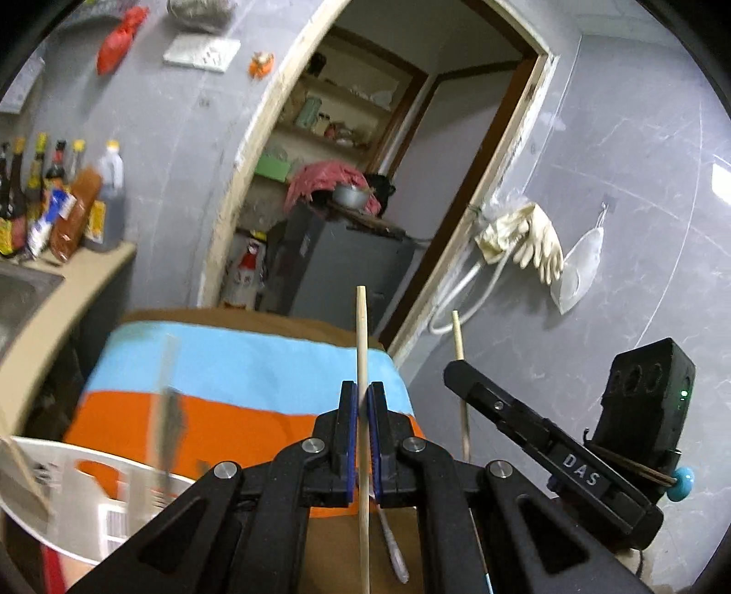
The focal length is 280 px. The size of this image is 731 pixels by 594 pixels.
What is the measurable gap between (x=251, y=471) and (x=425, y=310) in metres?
0.976

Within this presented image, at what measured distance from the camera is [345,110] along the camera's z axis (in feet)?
5.650

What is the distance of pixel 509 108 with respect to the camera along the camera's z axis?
77.4cm

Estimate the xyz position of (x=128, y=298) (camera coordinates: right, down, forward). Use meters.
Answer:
(-0.657, -0.012, 0.583)

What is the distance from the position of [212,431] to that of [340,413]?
26.8 cm

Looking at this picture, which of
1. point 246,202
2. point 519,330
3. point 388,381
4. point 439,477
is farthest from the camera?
point 246,202

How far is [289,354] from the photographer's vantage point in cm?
45.1

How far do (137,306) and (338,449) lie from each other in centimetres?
82.6

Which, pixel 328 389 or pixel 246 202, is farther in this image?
pixel 246 202

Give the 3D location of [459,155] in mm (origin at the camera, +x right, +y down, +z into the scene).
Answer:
(473, -722, 1245)

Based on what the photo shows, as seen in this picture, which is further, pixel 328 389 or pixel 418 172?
pixel 418 172

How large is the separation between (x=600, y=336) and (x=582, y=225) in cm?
33.1

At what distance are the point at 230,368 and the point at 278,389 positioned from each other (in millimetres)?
78

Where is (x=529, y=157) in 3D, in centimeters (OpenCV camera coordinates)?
(58.3, -51.1, 80.2)

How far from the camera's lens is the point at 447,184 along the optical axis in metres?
1.288

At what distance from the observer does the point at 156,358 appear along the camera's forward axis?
0.993 ft

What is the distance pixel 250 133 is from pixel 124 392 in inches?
23.07

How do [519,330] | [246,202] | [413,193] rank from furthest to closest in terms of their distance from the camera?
[246,202] > [413,193] > [519,330]

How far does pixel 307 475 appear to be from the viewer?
65 millimetres

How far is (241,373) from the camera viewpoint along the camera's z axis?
0.366 m

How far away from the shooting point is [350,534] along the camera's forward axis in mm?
228

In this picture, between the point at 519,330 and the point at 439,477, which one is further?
the point at 519,330

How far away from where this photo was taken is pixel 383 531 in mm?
244
